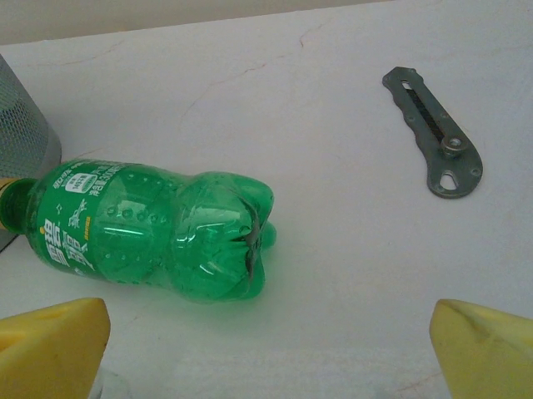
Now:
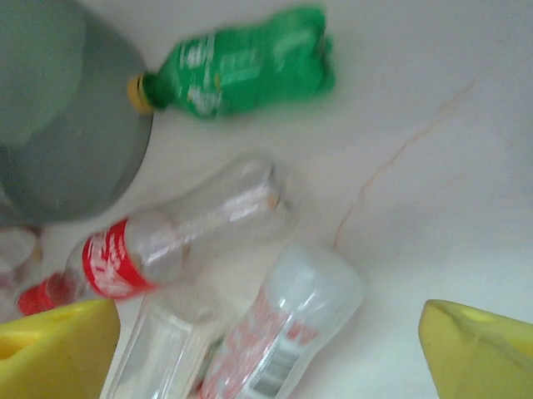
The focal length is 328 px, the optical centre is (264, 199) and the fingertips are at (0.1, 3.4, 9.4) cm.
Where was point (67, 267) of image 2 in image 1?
out of view
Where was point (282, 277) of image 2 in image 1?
out of view
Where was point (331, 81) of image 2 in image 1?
[256, 288]
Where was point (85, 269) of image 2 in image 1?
out of view
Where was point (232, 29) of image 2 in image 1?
[147, 169]
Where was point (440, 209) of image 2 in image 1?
out of view
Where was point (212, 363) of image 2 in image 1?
out of view
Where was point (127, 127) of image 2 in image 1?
out of view
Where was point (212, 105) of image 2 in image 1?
[72, 252]
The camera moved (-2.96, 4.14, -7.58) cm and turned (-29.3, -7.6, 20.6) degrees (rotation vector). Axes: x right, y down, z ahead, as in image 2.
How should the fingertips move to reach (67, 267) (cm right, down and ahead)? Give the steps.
In image 1: out of view, so can't triangulate
Estimated depth ≈ 28.0 cm
Right of the camera ≈ -17.1 cm
Down from the camera ≈ 5.9 cm
From the fingertips = (right, down, depth) - fingertips = (-17.1, 5.9, 28.0) - (0.1, 3.4, 9.4) = (-17.2, 2.5, 18.6) cm
If I closed now, would that point be between the fingertips? no
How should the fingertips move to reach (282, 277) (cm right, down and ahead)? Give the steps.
In image 1: out of view, so can't triangulate
Estimated depth ≈ 19.0 cm
Right of the camera = (x - centre x) × depth / focal length = (282 - 264) × 19.0 / 328 = 1.0 cm
Down from the camera = (y - centre y) × depth / focal length = (277 - 199) × 19.0 / 328 = 4.5 cm
From the fingertips = (right, down, depth) - fingertips = (1.0, 4.5, 19.0) - (0.1, 3.4, 9.4) = (0.9, 1.1, 9.6) cm
If I closed now, would that point be between the fingertips? no
